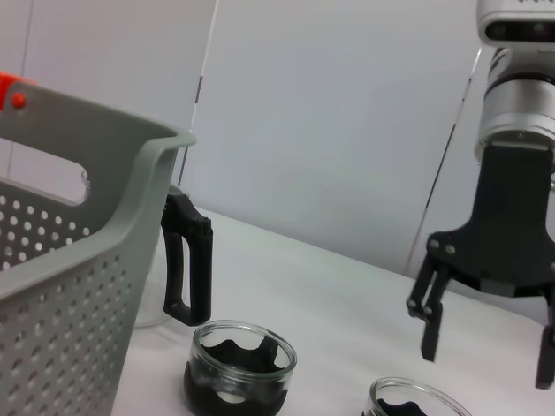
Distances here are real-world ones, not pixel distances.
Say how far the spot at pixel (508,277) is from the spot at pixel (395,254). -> Approx. 494 mm
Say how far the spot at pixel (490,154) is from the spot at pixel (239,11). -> Approx. 554 mm
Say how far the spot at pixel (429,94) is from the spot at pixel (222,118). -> Approx. 316 mm
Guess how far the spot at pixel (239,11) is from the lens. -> Approx. 818 mm
